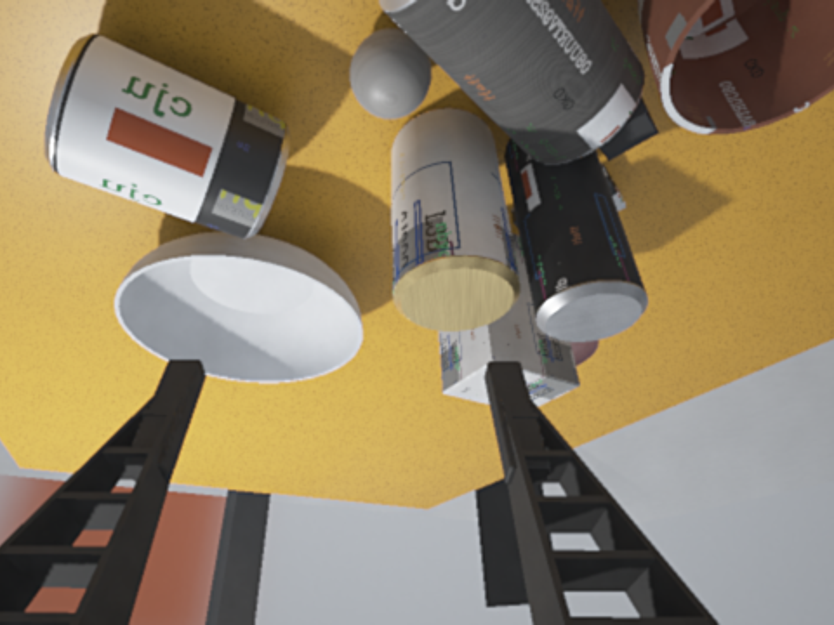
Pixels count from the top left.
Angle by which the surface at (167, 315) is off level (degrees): 48
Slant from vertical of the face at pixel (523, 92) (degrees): 78
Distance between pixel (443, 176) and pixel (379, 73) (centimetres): 6.0
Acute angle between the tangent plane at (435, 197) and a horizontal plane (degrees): 90
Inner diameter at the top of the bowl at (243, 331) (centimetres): 19.0
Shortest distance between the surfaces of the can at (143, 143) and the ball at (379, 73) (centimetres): 4.3
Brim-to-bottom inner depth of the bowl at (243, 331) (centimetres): 5.3
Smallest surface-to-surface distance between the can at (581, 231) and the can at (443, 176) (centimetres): 0.7
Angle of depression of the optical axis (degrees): 33
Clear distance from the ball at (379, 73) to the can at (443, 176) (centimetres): 1.9
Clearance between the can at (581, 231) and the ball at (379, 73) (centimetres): 7.0
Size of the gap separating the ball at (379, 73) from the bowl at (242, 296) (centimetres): 11.7
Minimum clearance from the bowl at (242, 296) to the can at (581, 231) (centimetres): 13.6
